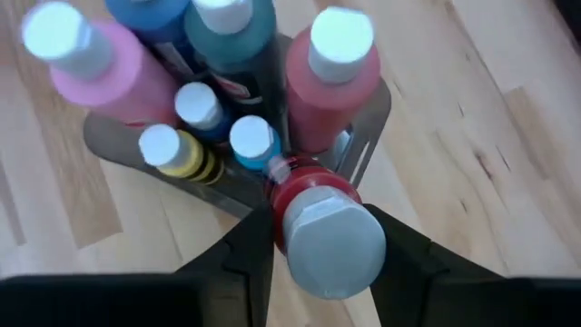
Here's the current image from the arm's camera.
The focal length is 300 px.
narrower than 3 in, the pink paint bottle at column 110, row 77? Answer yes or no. Yes
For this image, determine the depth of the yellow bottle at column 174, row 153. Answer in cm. 18.5 cm
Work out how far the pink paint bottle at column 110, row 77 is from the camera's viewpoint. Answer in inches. 5.9 in
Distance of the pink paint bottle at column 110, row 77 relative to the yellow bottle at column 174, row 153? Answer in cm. 5.5 cm
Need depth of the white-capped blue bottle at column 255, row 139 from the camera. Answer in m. 0.187 m
